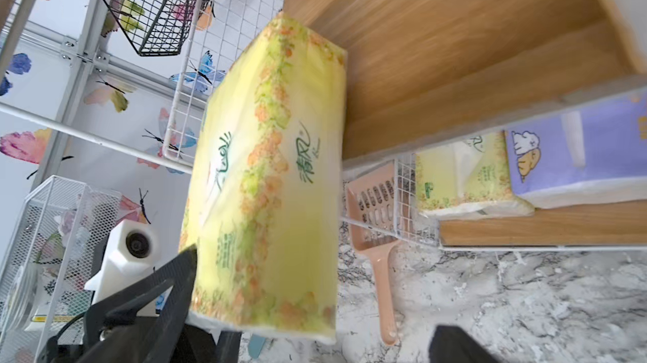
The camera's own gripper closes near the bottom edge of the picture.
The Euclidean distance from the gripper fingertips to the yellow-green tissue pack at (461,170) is 29 centimetres.
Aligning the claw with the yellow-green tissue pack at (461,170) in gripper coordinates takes 17 centimetres right and 6 centimetres down.
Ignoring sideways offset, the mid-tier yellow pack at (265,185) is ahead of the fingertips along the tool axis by 6 centimetres.
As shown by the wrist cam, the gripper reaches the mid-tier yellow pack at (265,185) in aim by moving up.
